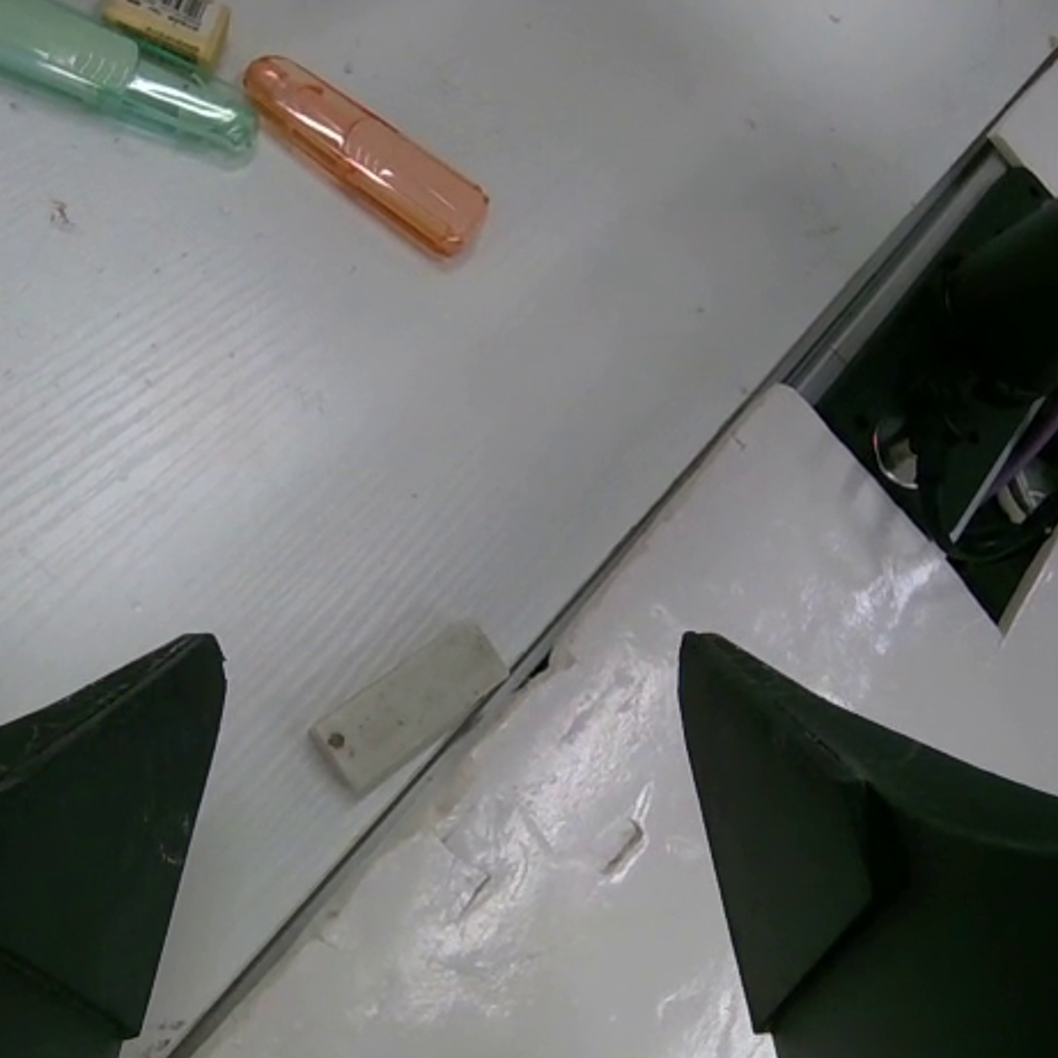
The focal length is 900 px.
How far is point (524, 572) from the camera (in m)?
0.28
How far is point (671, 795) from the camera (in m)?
0.27
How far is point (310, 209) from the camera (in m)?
0.28
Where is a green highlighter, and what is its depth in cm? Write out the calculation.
Location: (26, 35)
Endpoints: (87, 107), (118, 32)
Apparent size = √((118 - 87)² + (107 - 32)²) = 81 px
Actual size ≈ 2.3 cm
Depth = focal length · actual size / apparent size = 900 · 2.3 / 81 = 25.6 cm
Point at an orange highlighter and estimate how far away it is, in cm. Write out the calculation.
Location: (434, 207)
Endpoints: (246, 74), (474, 233)
Apparent size = √((474 - 246)² + (233 - 74)²) = 278 px
Actual size ≈ 8.4 cm
Depth = focal length · actual size / apparent size = 900 · 8.4 / 278 = 27.2 cm
